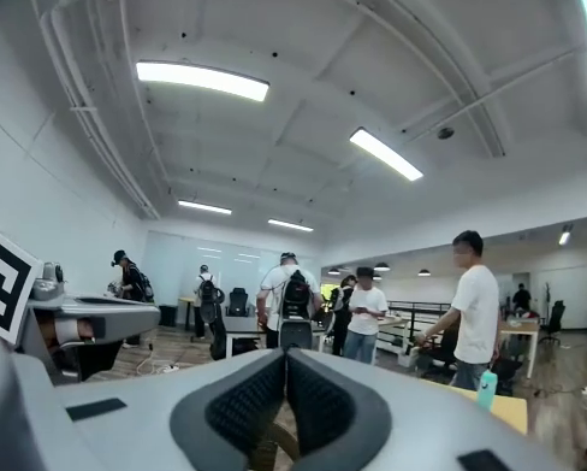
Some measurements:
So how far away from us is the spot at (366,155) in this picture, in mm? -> Around 3303 millimeters.
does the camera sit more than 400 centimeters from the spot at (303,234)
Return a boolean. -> True
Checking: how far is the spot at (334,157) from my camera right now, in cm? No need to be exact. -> Around 348 centimeters.
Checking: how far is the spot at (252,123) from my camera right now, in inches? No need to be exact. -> Around 112 inches.
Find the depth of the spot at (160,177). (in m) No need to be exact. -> Around 3.92 meters.
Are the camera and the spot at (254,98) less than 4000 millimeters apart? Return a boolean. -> True
